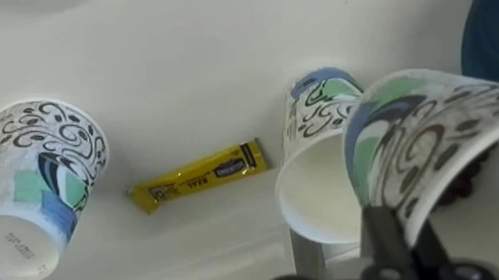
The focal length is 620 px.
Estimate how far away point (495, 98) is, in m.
0.157
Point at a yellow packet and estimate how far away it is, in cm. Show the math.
Location: (234, 164)
Edge pixels: (133, 201), (262, 153)
Span in the image = sqrt((262 - 133)**2 + (201 - 153)**2) = 138 px
Real span ~ 11.1 cm
Depth = focal length * real span / span in the image = 620 * 11.1 / 138 = 49.9 cm
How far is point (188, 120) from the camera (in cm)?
46.2
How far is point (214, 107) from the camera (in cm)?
45.8
